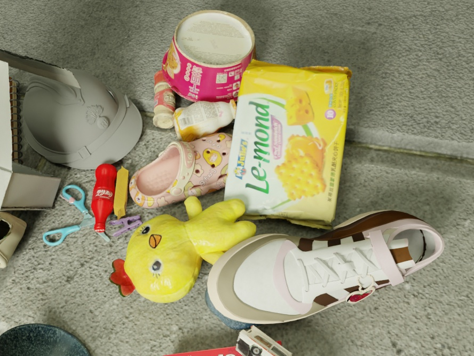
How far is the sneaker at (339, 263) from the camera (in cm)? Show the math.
Opposite edges: (205, 293), (444, 242)
True size parallel to the image plane ≈ 29.4 cm
Apparent size = √((444 − 205)² + (293 − 242)²) = 244 px
Focal length ≈ 490 px
Distance = focal length × true size ÷ apparent size = 490 × 29.4 ÷ 244 = 59.0 cm
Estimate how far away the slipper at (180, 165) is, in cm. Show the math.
Opposite edges: (128, 185), (228, 157)
True size parallel to the image plane ≈ 16.3 cm
Apparent size = √((228 − 128)² + (185 − 157)²) = 104 px
Distance = focal length × true size ÷ apparent size = 490 × 16.3 ÷ 104 = 76.8 cm
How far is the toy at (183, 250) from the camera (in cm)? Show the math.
Opposite edges: (123, 296), (234, 199)
True size parallel to the image plane ≈ 20.5 cm
Apparent size = √((234 − 123)² + (296 − 199)²) = 147 px
Distance = focal length × true size ÷ apparent size = 490 × 20.5 ÷ 147 = 68.3 cm
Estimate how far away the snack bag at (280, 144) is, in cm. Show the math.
Opposite edges: (314, 66), (293, 223)
True size parallel to the image plane ≈ 23.3 cm
Apparent size = √((314 − 293)² + (223 − 66)²) = 158 px
Distance = focal length × true size ÷ apparent size = 490 × 23.3 ÷ 158 = 72.3 cm
